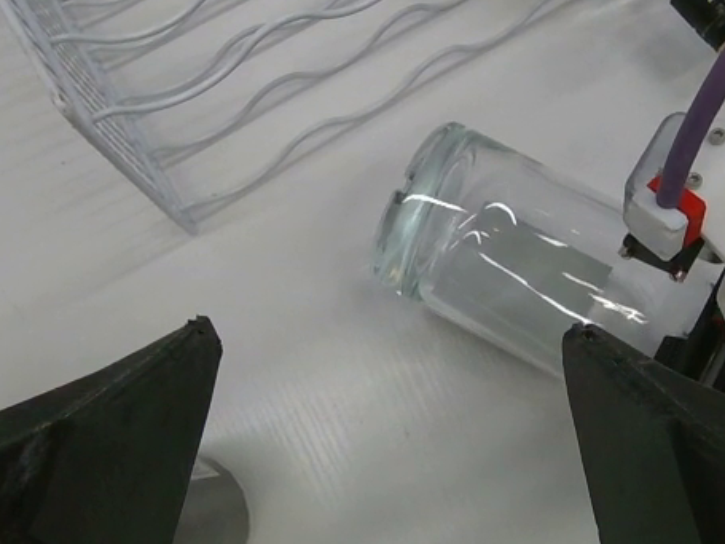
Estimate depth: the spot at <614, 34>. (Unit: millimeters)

Approximately 398 millimeters.

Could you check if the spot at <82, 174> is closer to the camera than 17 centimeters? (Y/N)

N.

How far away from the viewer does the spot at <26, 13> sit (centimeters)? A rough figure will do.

Approximately 28 centimeters.

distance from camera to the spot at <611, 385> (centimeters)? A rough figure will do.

Approximately 11 centimeters.

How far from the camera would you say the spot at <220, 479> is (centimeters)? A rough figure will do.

Approximately 31 centimeters.

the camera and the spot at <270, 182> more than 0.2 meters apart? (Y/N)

Y.

